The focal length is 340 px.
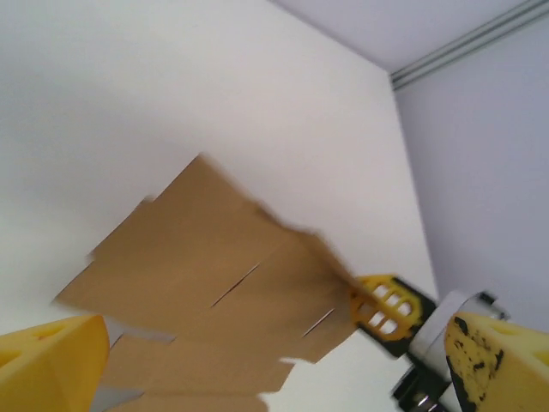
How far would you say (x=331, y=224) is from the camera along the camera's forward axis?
49.0 cm

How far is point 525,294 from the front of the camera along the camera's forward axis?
2.084ft

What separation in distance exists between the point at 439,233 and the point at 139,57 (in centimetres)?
69.7

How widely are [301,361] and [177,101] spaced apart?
1.053 feet

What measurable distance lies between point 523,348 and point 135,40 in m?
0.378

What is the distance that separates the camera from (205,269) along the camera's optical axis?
0.207 meters

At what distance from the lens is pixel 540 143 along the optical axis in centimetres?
62.8

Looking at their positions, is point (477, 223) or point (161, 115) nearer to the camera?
point (161, 115)

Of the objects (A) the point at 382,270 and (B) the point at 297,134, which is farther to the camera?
(A) the point at 382,270

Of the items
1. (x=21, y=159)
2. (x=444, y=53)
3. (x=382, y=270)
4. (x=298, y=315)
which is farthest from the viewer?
(x=444, y=53)

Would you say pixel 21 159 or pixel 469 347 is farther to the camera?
pixel 21 159

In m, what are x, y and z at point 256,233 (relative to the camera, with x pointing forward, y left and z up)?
(0.207, 0.009, -0.017)

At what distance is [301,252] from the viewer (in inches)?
9.54

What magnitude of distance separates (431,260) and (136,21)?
28.78 inches

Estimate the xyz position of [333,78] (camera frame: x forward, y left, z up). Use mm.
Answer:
(593, -109, 225)

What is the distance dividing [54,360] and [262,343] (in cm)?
24.4

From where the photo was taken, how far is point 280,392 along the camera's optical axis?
357mm

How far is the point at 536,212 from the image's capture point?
62.9cm

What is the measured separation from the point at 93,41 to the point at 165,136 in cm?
10.3

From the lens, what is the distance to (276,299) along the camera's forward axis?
265mm

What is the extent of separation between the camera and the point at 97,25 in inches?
12.14

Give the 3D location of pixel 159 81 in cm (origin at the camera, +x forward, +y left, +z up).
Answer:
(34.2, 11.5, 12.8)

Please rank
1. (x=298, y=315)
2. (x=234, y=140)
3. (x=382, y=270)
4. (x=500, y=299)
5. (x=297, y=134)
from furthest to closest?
(x=500, y=299), (x=382, y=270), (x=297, y=134), (x=234, y=140), (x=298, y=315)
